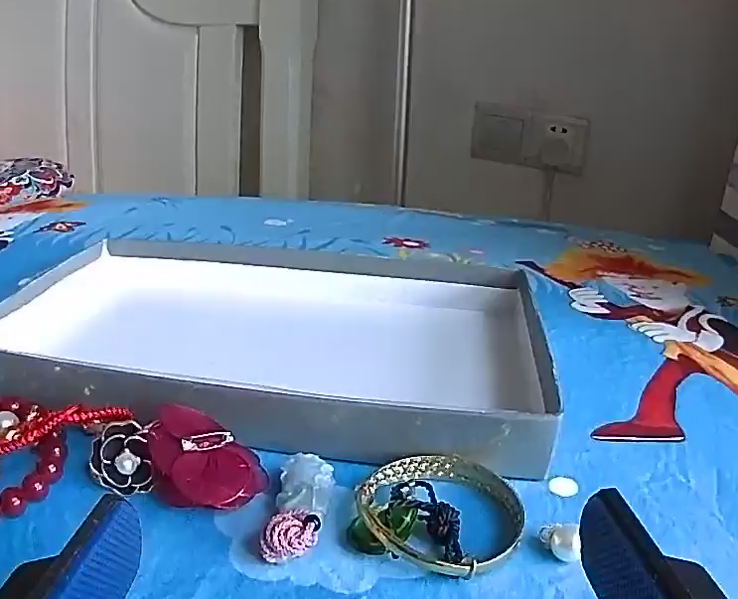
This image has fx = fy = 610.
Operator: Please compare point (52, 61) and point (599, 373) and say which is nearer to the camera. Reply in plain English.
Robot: In the depth comparison of point (52, 61) and point (599, 373), the closer one is point (599, 373).
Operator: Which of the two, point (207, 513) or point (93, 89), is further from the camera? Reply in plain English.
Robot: Between point (207, 513) and point (93, 89), the object deeper in the scene is point (93, 89).
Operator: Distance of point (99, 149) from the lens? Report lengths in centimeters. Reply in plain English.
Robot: Relative to the camera, point (99, 149) sits at a depth of 109.3 centimetres.
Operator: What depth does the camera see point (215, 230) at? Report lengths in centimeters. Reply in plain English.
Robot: From the lens, point (215, 230) is about 54.8 centimetres away.
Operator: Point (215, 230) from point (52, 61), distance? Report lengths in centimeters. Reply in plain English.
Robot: The vector from point (215, 230) to point (52, 61) has a length of 83.6 centimetres.
